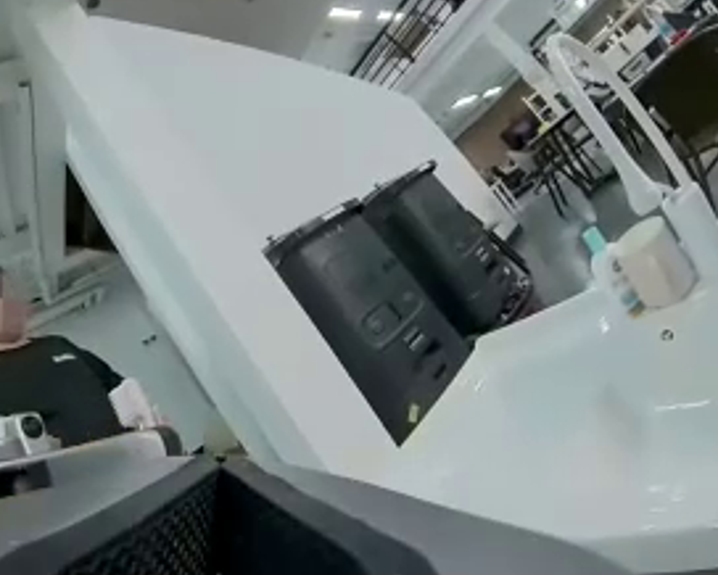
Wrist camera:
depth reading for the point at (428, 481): 0.52 m
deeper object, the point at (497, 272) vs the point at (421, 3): the point at (421, 3)
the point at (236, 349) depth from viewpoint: 1.05 m
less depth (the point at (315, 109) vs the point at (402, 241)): the point at (402, 241)
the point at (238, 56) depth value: 3.16 m
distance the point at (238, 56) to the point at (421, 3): 4.45 m
